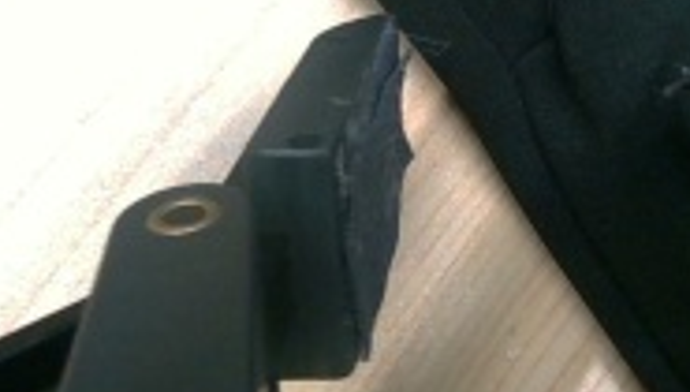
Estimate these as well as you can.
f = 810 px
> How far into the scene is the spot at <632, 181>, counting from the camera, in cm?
About 10.2 cm.
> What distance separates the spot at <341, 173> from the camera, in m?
About 0.077 m.
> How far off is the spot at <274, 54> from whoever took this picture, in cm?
About 12.2 cm.
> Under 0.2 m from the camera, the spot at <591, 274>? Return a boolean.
True
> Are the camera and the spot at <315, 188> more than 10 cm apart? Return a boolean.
False
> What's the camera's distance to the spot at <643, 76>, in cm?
About 10.5 cm.
